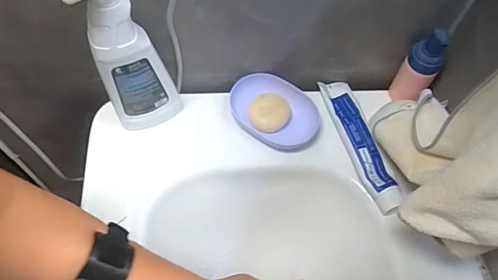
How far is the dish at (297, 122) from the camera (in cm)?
58.0
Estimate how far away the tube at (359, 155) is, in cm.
56.3
